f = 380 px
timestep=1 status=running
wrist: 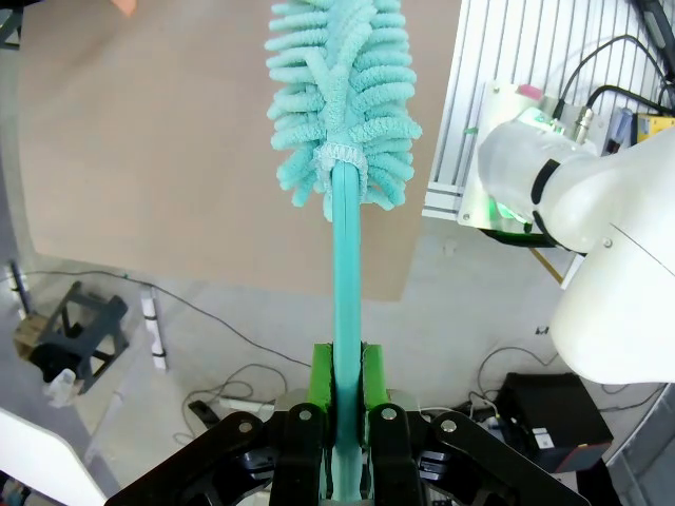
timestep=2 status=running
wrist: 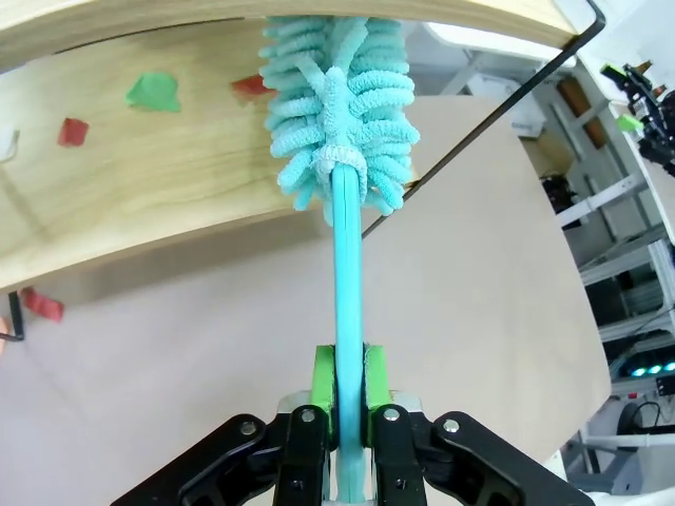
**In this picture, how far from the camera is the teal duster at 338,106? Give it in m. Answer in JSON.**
{"value_m": 0.12}

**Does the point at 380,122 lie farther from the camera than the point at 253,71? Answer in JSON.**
{"value": false}

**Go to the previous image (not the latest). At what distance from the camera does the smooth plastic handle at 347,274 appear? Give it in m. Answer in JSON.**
{"value_m": 0.13}

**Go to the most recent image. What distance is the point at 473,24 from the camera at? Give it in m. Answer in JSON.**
{"value_m": 0.12}

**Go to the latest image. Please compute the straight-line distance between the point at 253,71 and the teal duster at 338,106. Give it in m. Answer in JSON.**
{"value_m": 0.20}

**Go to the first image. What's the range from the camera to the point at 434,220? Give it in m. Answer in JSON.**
{"value_m": 1.38}

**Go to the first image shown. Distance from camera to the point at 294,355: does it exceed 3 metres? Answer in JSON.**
{"value": false}

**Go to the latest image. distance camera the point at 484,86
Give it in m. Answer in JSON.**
{"value_m": 1.97}

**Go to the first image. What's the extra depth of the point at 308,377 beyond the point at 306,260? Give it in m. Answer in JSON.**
{"value_m": 1.26}

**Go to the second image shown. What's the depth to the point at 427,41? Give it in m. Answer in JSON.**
{"value_m": 1.77}

